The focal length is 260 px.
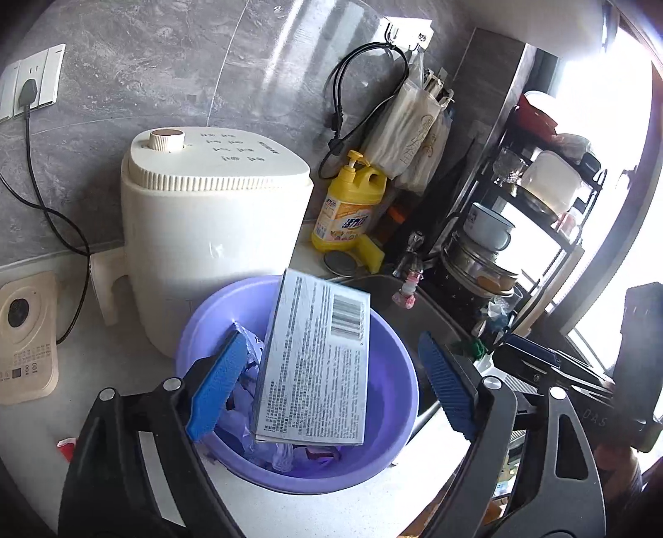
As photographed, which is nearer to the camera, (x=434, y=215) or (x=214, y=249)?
(x=214, y=249)

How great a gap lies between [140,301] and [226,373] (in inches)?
8.55

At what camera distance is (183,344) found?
154 millimetres

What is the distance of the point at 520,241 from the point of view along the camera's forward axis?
60.3cm

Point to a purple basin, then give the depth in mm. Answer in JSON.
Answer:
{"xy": [398, 418], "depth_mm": 178}

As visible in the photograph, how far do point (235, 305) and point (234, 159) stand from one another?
0.135 m

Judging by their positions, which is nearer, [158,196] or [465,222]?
[158,196]

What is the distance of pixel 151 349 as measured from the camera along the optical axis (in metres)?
0.277

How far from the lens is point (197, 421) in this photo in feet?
0.203

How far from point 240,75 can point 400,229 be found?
1.763 ft

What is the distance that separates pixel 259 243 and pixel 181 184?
9.6 cm

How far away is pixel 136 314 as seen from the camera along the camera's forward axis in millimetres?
303

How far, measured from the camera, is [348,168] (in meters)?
0.491

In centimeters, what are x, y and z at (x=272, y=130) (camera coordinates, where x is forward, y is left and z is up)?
(39.7, 10.2, 23.8)

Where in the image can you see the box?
(315,364)

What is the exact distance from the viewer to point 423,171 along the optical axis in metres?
0.583

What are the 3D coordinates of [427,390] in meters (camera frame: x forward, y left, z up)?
(0.395, -0.174, -0.225)

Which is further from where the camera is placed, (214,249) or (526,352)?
(214,249)

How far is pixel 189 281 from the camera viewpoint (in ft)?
0.673
